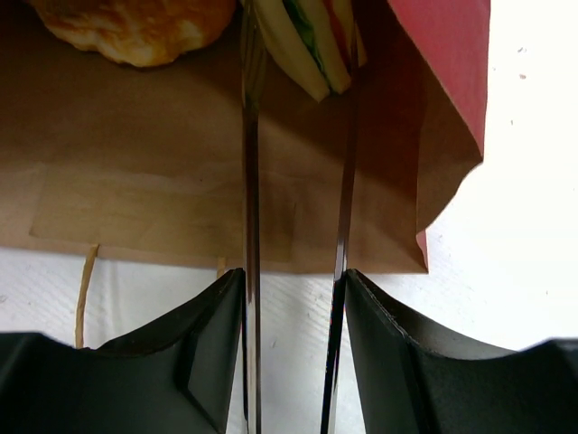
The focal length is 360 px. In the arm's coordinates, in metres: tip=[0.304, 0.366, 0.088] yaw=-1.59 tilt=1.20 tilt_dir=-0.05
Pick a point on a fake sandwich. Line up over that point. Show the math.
Fake sandwich: at (312, 45)
Going straight down, the gripper lands at: (284, 289)
Gap right in the image ~ 0.012 m
Gap up in the image ~ 0.139 m
Image right, in the arm's axes = (cos(yaw), sin(yaw)) = (cos(-1.59), sin(-1.59)) = (-0.019, -1.000)
Image up, in the arm's axes = (-sin(yaw), cos(yaw)) = (1.000, -0.019)
Move = gap right * image right + gap up * image up = 0.012 * (-0.019, -1.000) + 0.139 * (1.000, -0.019) = (0.139, -0.015) m
Goal = tip + move = (0.304, 0.366) + (0.139, -0.015) = (0.443, 0.351) m
Distance to move = sqrt(0.139**2 + (-0.015)**2) = 0.140 m
Lined up before moving (within 0.02 m)? 0.140 >= 0.02, so no
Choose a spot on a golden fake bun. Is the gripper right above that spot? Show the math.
Golden fake bun: at (135, 27)
Going straight down, the gripper lands at: (284, 289)
Gap right in the image ~ -0.100 m
Gap up in the image ~ 0.159 m
Image right, in the arm's axes = (cos(yaw), sin(yaw)) = (cos(-1.59), sin(-1.59)) = (-0.019, -1.000)
Image up, in the arm's axes = (-sin(yaw), cos(yaw)) = (1.000, -0.019)
Move = gap right * image right + gap up * image up = -0.100 * (-0.019, -1.000) + 0.159 * (1.000, -0.019) = (0.161, 0.097) m
Goal = tip + move = (0.304, 0.366) + (0.161, 0.097) = (0.465, 0.463) m
Distance to move = sqrt(0.161**2 + 0.097**2) = 0.188 m
Lined up (within 0.02 m)? 0.188 >= 0.02, so no
